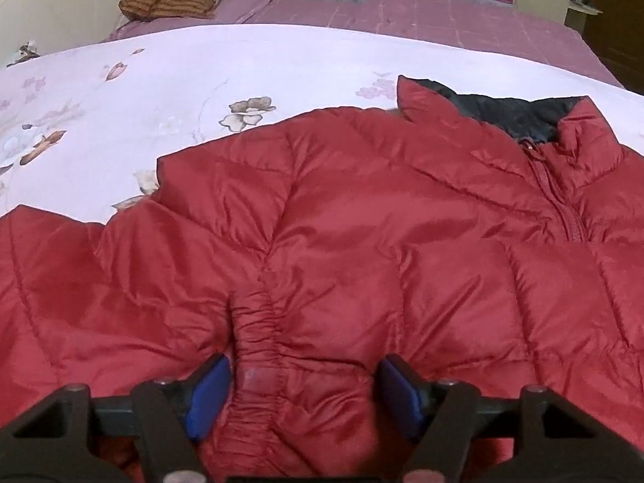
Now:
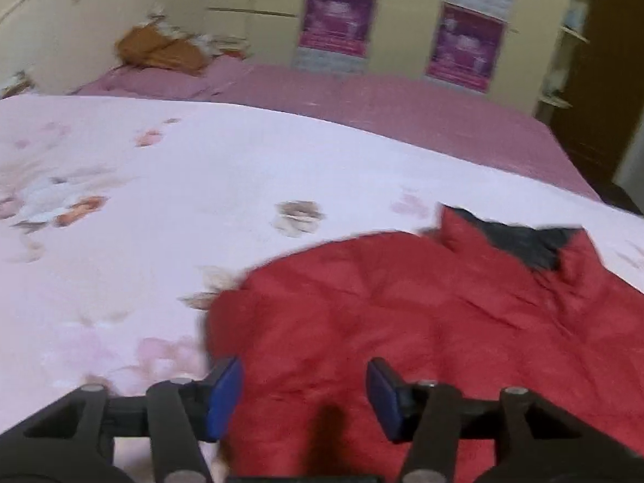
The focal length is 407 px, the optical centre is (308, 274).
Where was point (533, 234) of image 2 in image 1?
[526, 106]
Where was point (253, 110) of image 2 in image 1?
[223, 27]
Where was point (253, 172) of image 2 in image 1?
[209, 80]
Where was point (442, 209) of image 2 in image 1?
[400, 79]
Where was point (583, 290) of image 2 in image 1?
[587, 162]
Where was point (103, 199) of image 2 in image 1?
[63, 133]
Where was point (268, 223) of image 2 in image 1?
[217, 123]
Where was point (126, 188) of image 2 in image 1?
[85, 119]
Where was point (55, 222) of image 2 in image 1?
[19, 162]
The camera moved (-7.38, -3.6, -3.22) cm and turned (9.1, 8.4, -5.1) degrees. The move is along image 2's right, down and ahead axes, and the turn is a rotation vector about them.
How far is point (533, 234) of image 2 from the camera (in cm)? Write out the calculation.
Match in image 1: (526, 106)
Lens distortion: too large to triangulate
Estimated depth: about 34.9 cm
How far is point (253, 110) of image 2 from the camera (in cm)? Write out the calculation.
Match in image 1: (223, 27)
Lens distortion: too large to triangulate
Estimated depth: about 47.5 cm
